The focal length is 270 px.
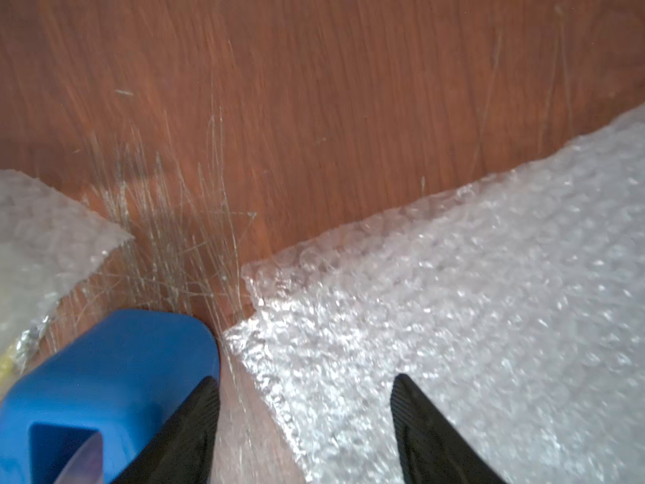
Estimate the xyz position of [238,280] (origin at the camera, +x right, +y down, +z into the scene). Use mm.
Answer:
(-39, 16, 123)

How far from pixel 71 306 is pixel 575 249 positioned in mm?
228

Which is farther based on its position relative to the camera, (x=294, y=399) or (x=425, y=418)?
(x=294, y=399)

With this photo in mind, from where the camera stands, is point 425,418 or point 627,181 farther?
point 627,181

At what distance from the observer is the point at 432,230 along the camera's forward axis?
12.2cm

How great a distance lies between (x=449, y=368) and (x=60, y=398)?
149mm

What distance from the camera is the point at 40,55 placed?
0.107 meters

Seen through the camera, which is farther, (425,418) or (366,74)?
(366,74)

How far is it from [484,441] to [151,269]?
0.569ft

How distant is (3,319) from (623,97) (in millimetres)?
239

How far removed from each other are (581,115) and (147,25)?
186 mm

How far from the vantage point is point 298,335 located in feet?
0.412

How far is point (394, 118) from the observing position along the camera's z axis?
0.117m

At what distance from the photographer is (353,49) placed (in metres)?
0.113

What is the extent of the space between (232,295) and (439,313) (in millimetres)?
95

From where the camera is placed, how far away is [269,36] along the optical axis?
0.110 m

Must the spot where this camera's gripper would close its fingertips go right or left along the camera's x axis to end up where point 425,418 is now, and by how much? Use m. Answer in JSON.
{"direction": "right", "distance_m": 0.032}

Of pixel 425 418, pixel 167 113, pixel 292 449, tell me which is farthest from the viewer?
pixel 292 449

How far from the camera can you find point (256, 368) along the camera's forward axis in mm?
128

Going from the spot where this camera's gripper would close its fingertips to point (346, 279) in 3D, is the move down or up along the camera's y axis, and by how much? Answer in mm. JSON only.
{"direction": "up", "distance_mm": 34}

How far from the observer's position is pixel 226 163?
0.382ft

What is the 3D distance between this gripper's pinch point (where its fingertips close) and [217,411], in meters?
0.033

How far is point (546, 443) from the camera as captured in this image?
0.133 metres

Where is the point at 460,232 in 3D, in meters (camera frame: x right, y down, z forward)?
(0.060, -0.004, 0.121)

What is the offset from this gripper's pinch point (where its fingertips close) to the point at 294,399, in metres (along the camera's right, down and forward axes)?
(-0.009, 0.021, 0.034)

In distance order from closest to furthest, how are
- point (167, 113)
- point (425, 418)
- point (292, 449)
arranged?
point (425, 418) → point (167, 113) → point (292, 449)

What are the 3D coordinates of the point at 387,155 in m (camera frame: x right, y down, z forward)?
(0.028, -0.035, 0.119)
